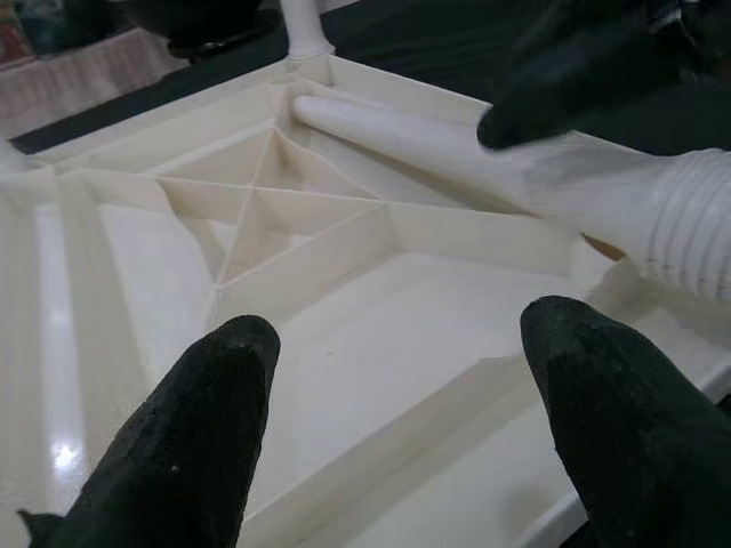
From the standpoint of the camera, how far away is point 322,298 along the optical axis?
23.3 cm

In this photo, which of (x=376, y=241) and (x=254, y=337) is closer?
(x=254, y=337)

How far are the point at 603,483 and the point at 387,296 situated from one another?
0.163 metres

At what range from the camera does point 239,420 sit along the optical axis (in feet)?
0.246

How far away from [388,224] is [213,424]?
0.181 meters

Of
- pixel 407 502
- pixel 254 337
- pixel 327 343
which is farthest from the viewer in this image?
pixel 327 343

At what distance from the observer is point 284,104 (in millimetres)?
390

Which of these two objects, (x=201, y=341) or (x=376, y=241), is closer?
(x=201, y=341)

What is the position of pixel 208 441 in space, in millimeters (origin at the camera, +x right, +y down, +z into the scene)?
(-23, 24, 65)

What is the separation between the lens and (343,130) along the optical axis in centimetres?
33.0

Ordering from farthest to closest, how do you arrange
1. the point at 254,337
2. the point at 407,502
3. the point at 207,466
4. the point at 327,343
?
the point at 327,343, the point at 407,502, the point at 254,337, the point at 207,466

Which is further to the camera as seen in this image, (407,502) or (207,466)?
(407,502)

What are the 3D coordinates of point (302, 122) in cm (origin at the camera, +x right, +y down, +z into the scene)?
(-5.6, -12.5, 38.6)

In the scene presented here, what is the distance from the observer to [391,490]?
15.4cm

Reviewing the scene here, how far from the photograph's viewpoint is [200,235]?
0.287m

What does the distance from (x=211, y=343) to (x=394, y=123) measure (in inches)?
9.22

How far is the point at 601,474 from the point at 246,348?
0.200ft

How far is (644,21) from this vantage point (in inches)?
5.44

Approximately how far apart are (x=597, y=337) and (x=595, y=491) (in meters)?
0.023

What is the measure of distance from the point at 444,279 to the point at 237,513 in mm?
172

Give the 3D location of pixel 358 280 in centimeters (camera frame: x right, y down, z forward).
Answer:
(-0.6, 0.4, 23.2)

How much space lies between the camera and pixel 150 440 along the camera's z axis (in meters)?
0.061

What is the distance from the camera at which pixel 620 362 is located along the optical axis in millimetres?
69
